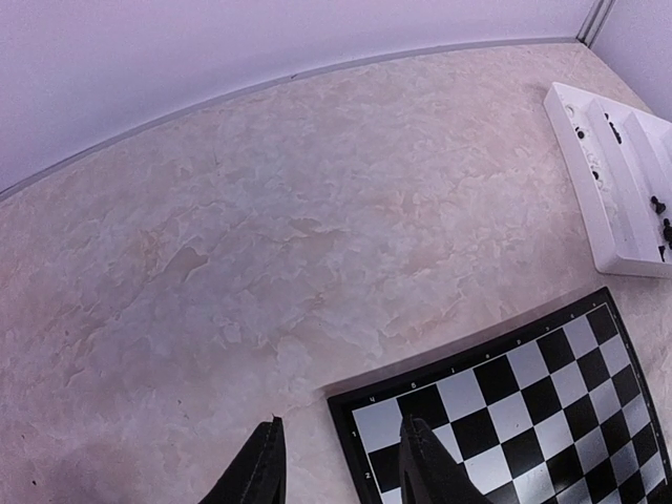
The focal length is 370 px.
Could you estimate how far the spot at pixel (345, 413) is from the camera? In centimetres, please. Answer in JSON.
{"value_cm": 24.5}

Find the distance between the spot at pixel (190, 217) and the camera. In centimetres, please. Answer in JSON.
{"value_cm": 33.0}

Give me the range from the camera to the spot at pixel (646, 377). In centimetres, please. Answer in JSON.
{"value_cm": 26.6}

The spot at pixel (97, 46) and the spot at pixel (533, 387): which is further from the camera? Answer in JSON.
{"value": "spot at pixel (97, 46)"}

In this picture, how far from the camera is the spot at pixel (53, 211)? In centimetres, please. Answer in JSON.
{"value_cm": 33.1}

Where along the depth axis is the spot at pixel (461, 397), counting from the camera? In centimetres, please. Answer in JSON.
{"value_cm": 24.9}

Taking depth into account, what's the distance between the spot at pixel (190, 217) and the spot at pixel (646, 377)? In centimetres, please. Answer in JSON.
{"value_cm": 47.9}

